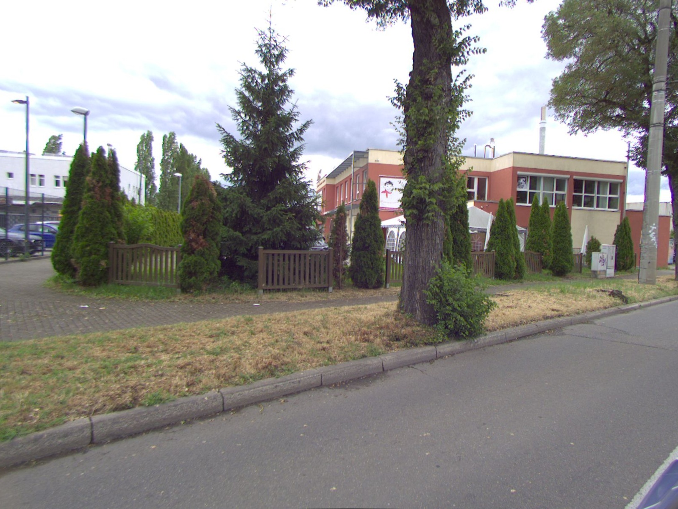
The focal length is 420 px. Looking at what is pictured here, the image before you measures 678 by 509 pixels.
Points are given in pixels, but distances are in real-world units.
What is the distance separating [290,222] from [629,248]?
73.8 feet

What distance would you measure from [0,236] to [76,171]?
6.57 metres

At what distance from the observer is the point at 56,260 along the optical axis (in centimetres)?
1058

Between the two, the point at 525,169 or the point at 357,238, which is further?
the point at 525,169

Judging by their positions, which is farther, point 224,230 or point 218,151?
point 218,151

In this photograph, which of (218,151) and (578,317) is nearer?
(578,317)

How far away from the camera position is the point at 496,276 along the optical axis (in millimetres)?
15725

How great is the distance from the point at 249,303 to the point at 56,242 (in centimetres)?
548

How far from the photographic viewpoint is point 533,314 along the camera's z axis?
8.29 m

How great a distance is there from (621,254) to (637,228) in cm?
558

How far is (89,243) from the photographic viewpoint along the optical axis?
397 inches

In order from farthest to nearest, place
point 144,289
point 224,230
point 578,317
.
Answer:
point 224,230
point 144,289
point 578,317

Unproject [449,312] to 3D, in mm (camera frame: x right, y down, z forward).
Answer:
(1714, 868, 6471)

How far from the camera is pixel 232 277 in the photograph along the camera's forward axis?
11.5 m

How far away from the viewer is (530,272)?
1737 centimetres

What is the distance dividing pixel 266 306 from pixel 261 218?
10.2ft

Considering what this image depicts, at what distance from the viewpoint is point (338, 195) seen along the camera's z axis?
3870 cm

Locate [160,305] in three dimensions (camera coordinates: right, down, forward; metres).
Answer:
(-3.54, 0.97, 8.46)

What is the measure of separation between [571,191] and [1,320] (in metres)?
29.0

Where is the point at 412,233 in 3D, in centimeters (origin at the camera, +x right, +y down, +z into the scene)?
(117, -32, 659)

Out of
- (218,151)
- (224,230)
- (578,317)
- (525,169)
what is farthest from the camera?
(525,169)

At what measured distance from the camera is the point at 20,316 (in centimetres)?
714

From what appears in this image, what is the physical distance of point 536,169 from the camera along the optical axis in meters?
26.3
